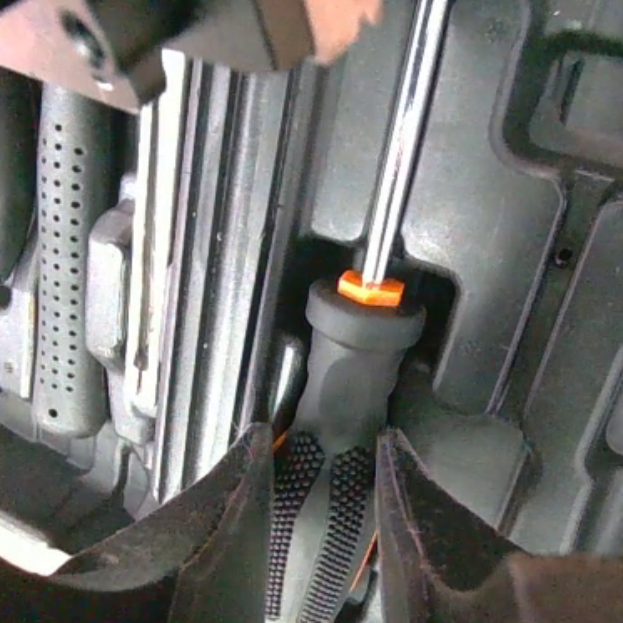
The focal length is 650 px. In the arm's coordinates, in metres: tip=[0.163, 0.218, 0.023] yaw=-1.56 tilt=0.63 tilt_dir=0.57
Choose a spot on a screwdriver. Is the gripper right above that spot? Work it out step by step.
Screwdriver: at (359, 318)
Where the gripper would land: (329, 445)
Gap right in the image ≈ 0.010 m
Gap up in the image ≈ 0.034 m
Image right, in the arm's axes = (cos(yaw), sin(yaw)) = (cos(-1.56), sin(-1.56)) = (0.011, -1.000)
Image up, in the arm's axes = (-sin(yaw), cos(yaw)) = (1.000, 0.011)
Move = gap right × image right + gap up × image up = 0.010 × (0.011, -1.000) + 0.034 × (1.000, 0.011) = (0.034, -0.010) m
New position = tip + move = (0.163, 0.218) + (0.034, -0.010) = (0.197, 0.208) m
Length of the move = √(0.034² + (-0.010)²) = 0.035 m
Lined up (within 0.02 m)? 0.035 ≥ 0.02, so no
